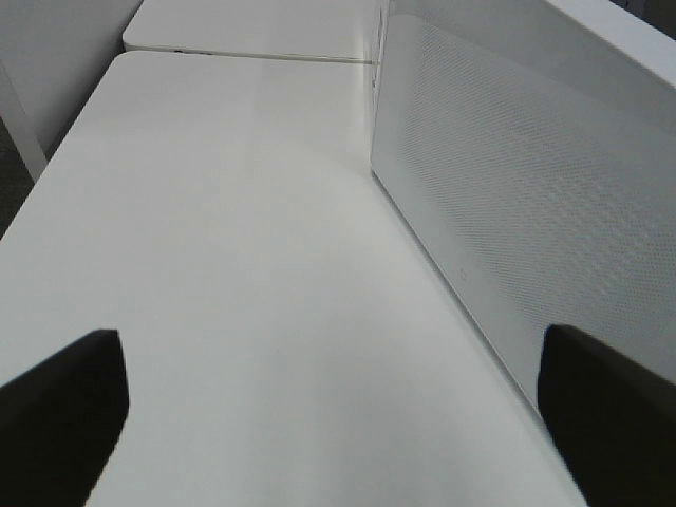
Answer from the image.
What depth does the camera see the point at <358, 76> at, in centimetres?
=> 65.7 cm
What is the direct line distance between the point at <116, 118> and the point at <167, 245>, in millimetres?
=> 211 mm
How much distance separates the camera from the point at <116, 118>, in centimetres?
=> 59.0 cm
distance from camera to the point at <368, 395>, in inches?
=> 14.6 in
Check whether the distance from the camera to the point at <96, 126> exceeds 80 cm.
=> No
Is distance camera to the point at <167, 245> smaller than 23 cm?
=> No
